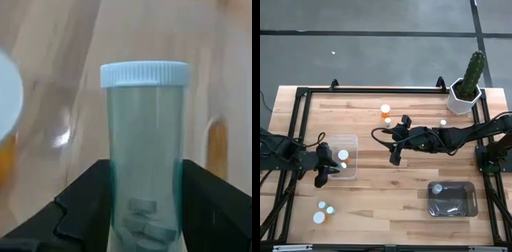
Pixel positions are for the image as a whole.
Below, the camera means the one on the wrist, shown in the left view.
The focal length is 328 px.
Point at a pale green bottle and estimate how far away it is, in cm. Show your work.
Location: (144, 167)
Edges: (111, 170), (181, 170)
Size in the image = 181 - 111 = 70 px
Actual size: about 2.1 cm
Distance = focal length * actual size / size in the image = 328 * 2.1 / 70 = 9.8 cm
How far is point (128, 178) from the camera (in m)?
0.093
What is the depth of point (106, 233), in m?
0.089
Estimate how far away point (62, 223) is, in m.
0.064
